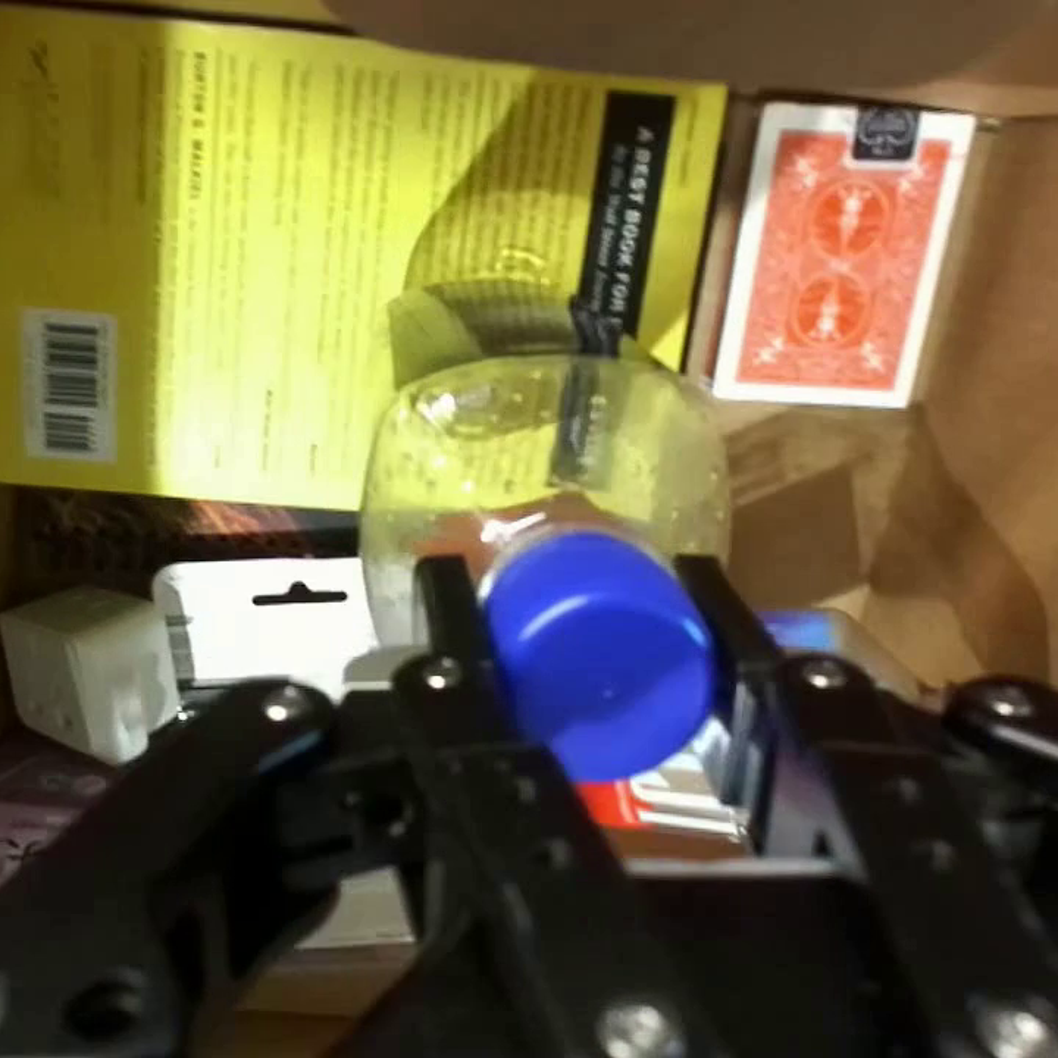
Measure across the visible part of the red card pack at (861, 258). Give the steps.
Actual span ≈ 6.8 cm
Edges: (738, 237), (942, 273)
Span in the image = √((942 - 738)² + (273 - 237)²) = 207 px
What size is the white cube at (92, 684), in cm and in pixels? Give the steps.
Actual span ≈ 6.0 cm
Edges: (74, 587), (107, 762)
Span in the image = √((107 - 74)² + (762 - 587)²) = 178 px
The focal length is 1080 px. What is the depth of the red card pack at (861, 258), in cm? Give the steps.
Depth = focal length · actual span / span in the image = 1080 · 6.8 / 207 = 35.5 cm
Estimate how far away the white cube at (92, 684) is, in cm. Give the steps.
Depth = focal length · actual span / span in the image = 1080 · 6.0 / 178 = 36.4 cm
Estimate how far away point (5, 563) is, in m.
0.370
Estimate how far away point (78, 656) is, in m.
0.338
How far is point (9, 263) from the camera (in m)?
0.312
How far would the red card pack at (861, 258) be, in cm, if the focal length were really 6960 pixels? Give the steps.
Depth = focal length · actual span / span in the image = 6960 · 6.8 / 207 = 228.6 cm
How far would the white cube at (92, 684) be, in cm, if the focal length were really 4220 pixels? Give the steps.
Depth = focal length · actual span / span in the image = 4220 · 6.0 / 178 = 142.2 cm
